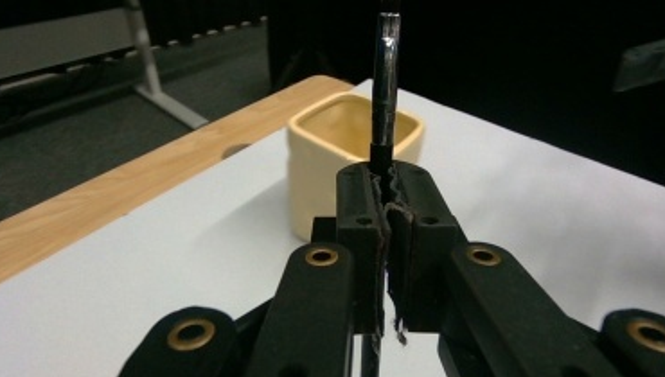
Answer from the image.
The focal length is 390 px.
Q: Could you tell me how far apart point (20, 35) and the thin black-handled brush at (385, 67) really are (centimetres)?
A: roughly 167.4 cm
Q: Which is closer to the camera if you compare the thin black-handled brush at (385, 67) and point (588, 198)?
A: The thin black-handled brush at (385, 67) is closer.
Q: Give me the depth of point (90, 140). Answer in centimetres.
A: About 151.4 cm from the camera.
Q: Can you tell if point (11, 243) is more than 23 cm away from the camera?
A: Yes.
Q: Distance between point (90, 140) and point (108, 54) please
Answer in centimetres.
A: About 65.0 cm apart.
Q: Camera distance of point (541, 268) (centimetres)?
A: It's roughly 33.2 cm from the lens.
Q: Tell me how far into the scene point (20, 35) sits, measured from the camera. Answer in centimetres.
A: It's about 130.7 cm away.
